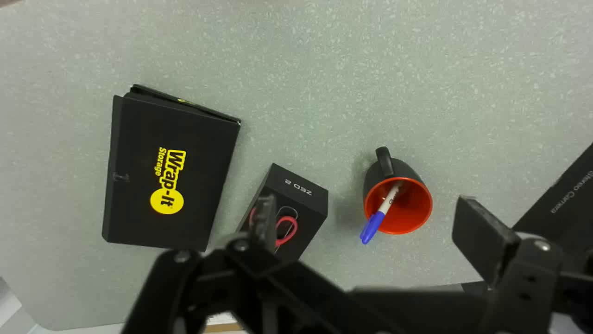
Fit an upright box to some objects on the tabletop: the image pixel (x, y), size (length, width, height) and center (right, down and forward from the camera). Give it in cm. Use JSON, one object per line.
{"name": "black and orange mug", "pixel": [411, 207], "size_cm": [12.1, 8.5, 8.8], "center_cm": [13.3, 2.6, 48.8]}

